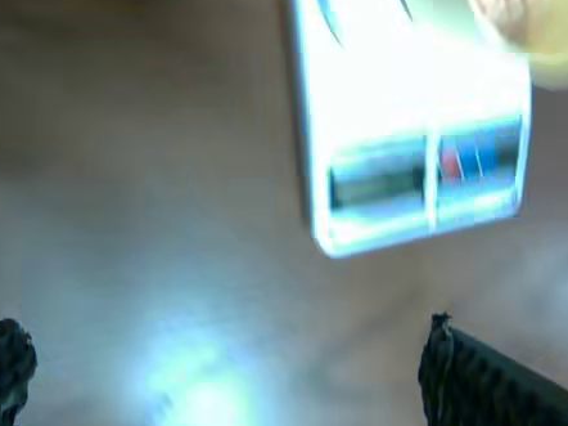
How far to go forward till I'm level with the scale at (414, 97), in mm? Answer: Still 160 mm.
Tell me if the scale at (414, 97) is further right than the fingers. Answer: yes
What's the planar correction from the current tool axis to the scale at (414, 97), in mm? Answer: Shift 101 mm right and 24 mm up.
